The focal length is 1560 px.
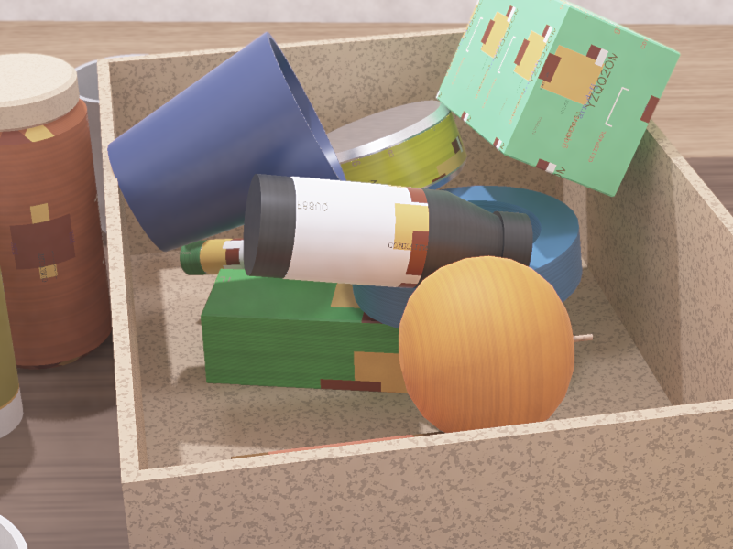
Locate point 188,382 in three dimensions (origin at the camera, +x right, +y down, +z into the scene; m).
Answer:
(-0.088, 0.053, 0.771)

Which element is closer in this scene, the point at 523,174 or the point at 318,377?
the point at 318,377

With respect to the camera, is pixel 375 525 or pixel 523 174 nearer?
pixel 375 525

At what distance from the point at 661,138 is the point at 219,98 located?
206 mm

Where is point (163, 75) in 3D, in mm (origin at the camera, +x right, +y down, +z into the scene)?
(-109, -107, 838)

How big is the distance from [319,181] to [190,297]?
0.650ft

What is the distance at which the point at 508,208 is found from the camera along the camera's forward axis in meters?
0.777

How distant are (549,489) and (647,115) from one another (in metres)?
0.239

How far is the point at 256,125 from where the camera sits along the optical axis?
688mm

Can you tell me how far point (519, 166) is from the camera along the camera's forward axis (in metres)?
0.902

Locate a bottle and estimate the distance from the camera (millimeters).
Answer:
(369, 231), 659 millimeters

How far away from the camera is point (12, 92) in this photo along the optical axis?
72.6cm

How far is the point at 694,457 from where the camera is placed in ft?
1.779

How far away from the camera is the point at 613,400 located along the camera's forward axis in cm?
74.8

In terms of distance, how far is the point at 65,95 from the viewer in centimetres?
73.4

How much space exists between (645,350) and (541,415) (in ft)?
0.540

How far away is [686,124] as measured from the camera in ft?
9.299

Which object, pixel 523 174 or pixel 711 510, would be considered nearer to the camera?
pixel 711 510

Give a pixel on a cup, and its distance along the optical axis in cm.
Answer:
(220, 147), 69.3 cm
